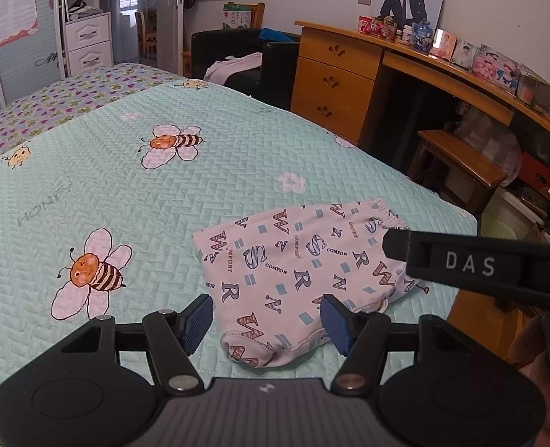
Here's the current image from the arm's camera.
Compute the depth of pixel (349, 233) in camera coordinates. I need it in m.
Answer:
0.349 m
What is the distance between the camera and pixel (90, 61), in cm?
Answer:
162.3 cm
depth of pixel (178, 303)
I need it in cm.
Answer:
27.5 cm
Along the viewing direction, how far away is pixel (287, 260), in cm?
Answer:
31.3 cm
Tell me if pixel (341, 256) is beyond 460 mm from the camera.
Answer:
no
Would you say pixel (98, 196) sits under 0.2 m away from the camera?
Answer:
no
